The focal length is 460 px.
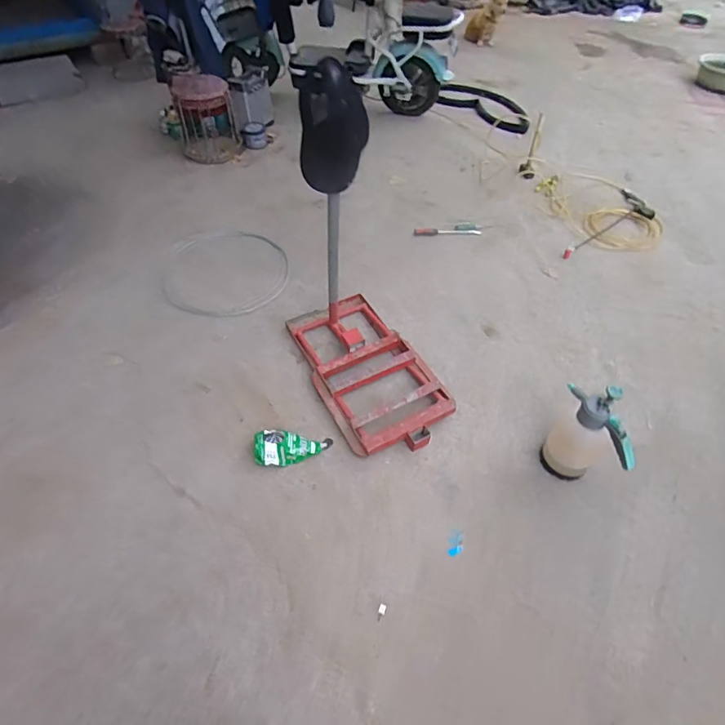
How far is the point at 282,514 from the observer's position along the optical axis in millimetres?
1184

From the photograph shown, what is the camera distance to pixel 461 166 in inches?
86.09

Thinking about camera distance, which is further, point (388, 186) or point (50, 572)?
point (388, 186)

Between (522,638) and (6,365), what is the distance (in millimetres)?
1646

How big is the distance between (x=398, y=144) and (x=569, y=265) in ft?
3.574

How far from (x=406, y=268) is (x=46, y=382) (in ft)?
4.215

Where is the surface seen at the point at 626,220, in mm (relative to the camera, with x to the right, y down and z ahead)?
(1110, -595, 1942)

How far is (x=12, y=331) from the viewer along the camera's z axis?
1518 millimetres

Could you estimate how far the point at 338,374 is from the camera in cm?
143.4

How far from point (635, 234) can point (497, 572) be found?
59.34 inches

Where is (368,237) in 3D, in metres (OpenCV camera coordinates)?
(0.025, -0.506, 1.864)

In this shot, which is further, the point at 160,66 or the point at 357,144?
the point at 160,66

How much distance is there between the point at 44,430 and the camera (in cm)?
131.6

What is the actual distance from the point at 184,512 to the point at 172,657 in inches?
12.48

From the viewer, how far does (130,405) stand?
140.7cm

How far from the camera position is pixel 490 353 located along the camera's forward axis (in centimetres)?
154.2

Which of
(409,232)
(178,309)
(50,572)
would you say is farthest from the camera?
(409,232)

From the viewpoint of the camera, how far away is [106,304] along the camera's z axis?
1.609 metres

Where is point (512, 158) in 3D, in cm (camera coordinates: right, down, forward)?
(71.1, -96.7, 219.4)

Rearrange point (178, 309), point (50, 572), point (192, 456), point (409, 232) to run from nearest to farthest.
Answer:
point (50, 572) → point (192, 456) → point (178, 309) → point (409, 232)

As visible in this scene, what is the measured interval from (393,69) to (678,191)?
1.513 metres

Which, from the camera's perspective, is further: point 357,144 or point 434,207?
point 434,207

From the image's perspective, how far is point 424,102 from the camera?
247.8cm
